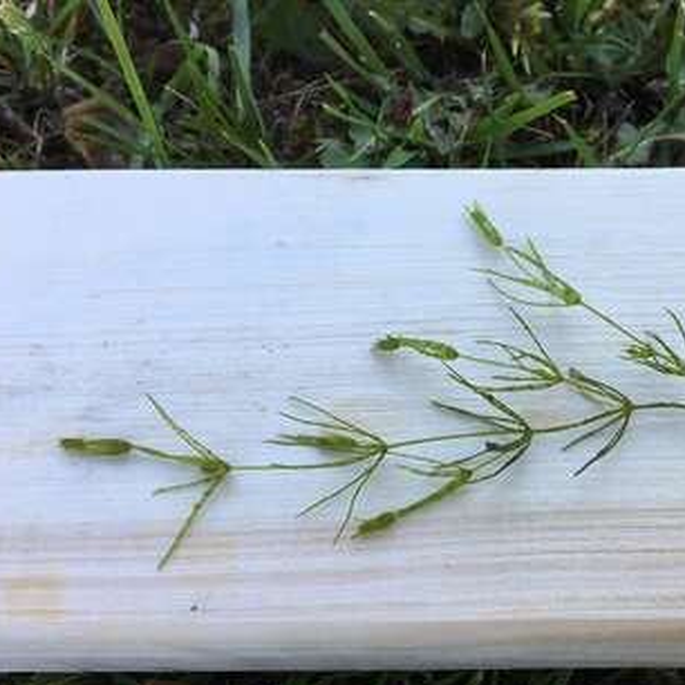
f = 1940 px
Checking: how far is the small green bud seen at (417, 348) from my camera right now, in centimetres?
36.1 centimetres

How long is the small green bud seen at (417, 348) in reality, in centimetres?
1.6 centimetres

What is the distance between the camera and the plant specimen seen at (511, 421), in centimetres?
35.9 centimetres

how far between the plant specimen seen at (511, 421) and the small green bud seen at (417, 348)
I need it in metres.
0.022 metres

